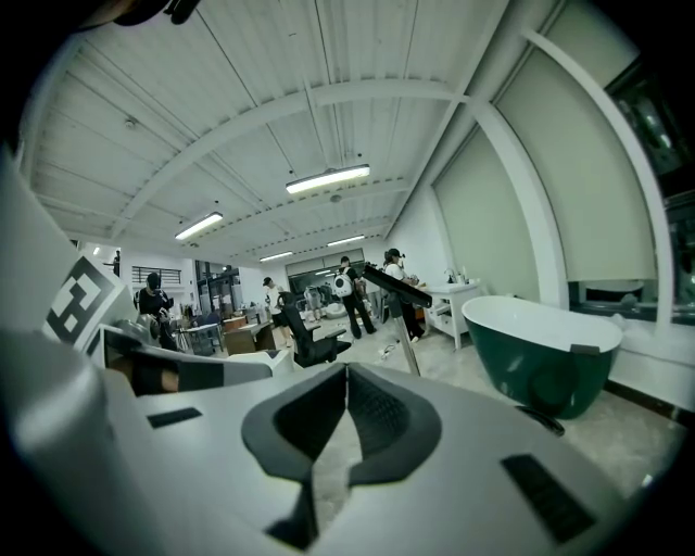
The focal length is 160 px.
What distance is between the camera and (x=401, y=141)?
6.158 feet

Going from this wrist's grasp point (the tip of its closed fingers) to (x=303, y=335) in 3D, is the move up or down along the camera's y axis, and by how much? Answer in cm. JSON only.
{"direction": "down", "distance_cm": 49.0}

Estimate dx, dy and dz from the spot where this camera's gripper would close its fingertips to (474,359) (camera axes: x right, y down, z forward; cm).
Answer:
(136.3, 82.5, 130.9)

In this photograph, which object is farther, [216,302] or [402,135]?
[216,302]

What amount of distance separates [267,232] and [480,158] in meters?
4.506

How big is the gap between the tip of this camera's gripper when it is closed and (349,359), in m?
2.455

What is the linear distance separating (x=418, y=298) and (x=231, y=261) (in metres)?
5.281

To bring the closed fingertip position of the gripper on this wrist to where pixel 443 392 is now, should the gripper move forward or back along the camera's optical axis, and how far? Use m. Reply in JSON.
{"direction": "back", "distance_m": 0.034}

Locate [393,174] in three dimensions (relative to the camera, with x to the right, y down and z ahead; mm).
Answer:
(833, -1943, 2686)

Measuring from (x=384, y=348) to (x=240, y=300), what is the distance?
439.5 centimetres

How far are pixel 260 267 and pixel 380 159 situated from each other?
4.211 metres

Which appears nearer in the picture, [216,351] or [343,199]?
[343,199]

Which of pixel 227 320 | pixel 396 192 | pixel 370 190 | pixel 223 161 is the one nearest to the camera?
pixel 223 161

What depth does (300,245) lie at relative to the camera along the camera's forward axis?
4528 millimetres

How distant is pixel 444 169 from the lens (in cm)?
210.8

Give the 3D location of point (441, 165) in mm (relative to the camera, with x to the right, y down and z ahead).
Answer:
(1441, -1764, 2052)

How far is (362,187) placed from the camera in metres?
2.890

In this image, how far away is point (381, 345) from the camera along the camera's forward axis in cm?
253.1

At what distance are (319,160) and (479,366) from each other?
320.0 centimetres

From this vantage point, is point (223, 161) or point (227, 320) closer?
point (223, 161)

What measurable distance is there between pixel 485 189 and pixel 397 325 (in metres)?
2.136

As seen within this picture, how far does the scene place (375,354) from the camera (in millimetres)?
2271

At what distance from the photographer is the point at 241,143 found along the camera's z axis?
1.367 metres

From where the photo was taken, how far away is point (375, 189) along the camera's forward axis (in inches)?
113.79

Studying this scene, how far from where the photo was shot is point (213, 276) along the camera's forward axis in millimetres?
4375

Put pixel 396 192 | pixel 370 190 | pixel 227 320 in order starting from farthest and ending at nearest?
1. pixel 227 320
2. pixel 396 192
3. pixel 370 190

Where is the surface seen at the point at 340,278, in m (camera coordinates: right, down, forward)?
(-0.148, -0.007, 2.940)
